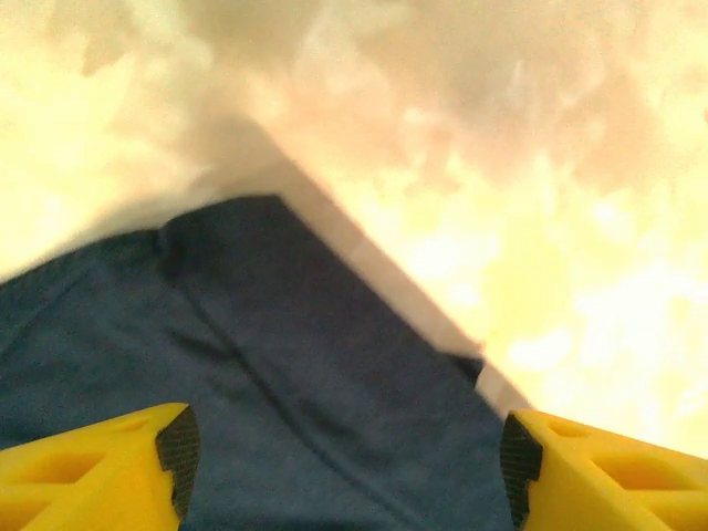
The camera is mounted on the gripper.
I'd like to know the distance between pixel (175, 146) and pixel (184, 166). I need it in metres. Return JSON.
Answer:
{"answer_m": 0.006}
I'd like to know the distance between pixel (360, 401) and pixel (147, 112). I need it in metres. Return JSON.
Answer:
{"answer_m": 0.114}
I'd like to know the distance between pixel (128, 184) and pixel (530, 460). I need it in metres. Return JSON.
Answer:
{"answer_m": 0.126}
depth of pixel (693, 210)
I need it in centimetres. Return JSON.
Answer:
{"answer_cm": 16.7}
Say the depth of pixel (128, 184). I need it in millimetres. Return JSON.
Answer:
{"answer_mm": 128}
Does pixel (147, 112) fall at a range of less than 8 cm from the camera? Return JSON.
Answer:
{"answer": false}
